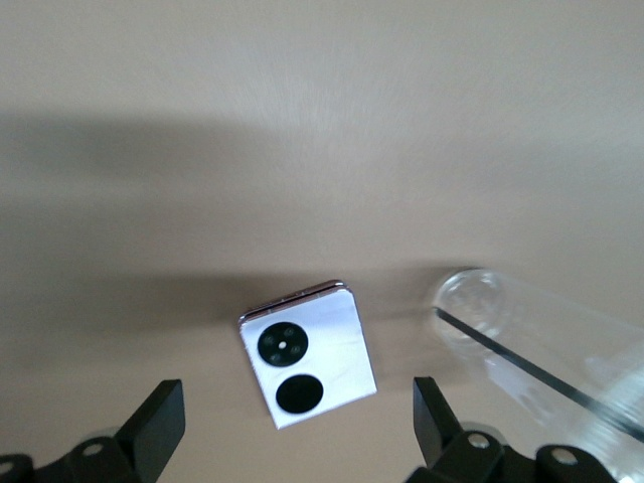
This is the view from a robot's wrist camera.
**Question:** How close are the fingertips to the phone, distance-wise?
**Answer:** 3.3 inches

